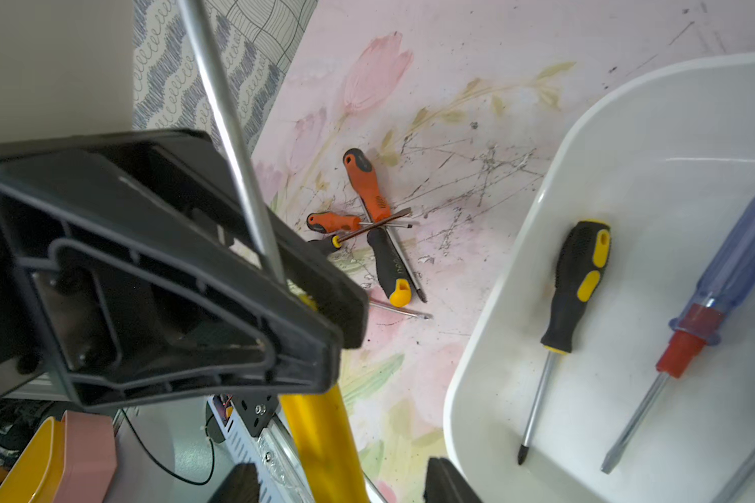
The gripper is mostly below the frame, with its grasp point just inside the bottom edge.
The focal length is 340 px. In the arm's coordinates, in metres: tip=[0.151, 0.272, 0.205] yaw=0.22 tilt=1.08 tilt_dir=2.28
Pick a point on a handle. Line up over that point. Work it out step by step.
Handle: pixel (324, 451)
Spot straight below the gripper: (339, 478)
Error right in the image ~ 0.000 m
Error up in the image ~ 0.006 m
Image right, in the arm's axes = (cos(yaw), sin(yaw)) = (cos(0.22), sin(0.22)) = (0.976, 0.218)
Image up, in the arm's axes = (-sin(yaw), cos(yaw)) = (-0.218, 0.976)
Move = error right * image right + error up * image up = 0.000 * (0.976, 0.218) + 0.006 * (-0.218, 0.976) = (-0.001, 0.006) m
Target = tip + move = (0.151, 0.272) + (-0.001, 0.006) = (0.150, 0.278) m
Length of the move = sqrt((-0.001)**2 + 0.006**2) = 0.006 m
Lined up before the move (within 0.02 m)? 0.006 < 0.02, so yes
